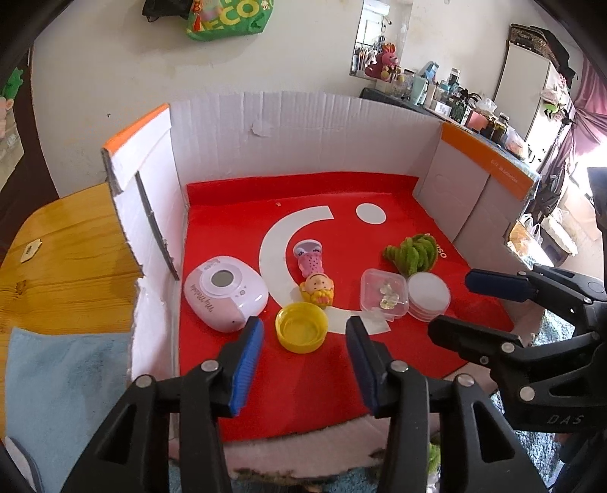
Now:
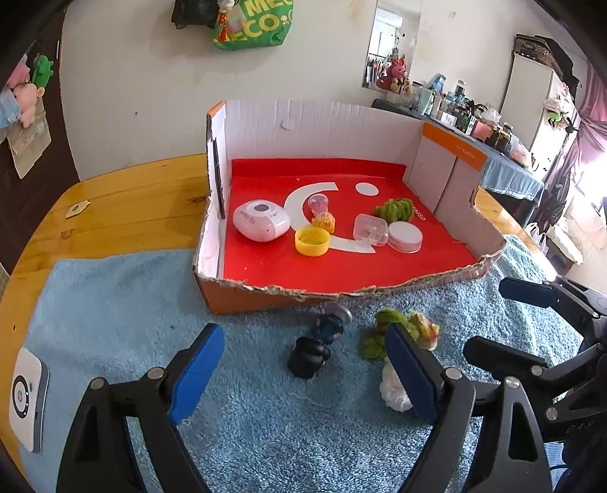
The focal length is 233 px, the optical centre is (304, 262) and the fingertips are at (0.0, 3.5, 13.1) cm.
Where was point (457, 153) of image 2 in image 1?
[491, 171]
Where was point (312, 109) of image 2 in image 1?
[295, 105]
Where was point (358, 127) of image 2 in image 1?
[359, 129]
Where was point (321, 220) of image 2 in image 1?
[314, 291]
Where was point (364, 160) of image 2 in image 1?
[366, 173]
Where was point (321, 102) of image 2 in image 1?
[308, 96]
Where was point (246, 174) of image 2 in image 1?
[208, 202]
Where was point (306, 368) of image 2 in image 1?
out of view
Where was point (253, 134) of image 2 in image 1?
[214, 146]
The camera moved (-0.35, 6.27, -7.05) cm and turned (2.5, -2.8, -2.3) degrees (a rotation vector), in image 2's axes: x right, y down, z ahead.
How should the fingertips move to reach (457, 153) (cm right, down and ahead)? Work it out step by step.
In image 1: (491, 171)
Lens distortion: too large to triangulate
Depth by eye ~ 21.5 cm
Right of the camera ~ 18.7 cm
Down from the camera ~ -13.3 cm
From the fingertips = (right, down, depth) - fingertips = (18.7, -13.3, 21.5) - (0.0, 3.5, 13.1) = (18.7, -16.8, 8.4) cm
Would the fingertips close on that exact spot? no
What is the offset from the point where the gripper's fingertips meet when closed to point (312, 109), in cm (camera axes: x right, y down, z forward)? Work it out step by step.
In image 1: (295, 105)
Lens distortion: too large to triangulate
Depth by eye ~ 24.2 cm
Right of the camera ~ 1.0 cm
Down from the camera ~ -19.0 cm
From the fingertips = (right, down, depth) - fingertips = (1.0, -19.0, 24.2) - (0.0, 3.5, 13.1) = (1.0, -22.5, 11.1) cm
Would the fingertips close on that exact spot? no
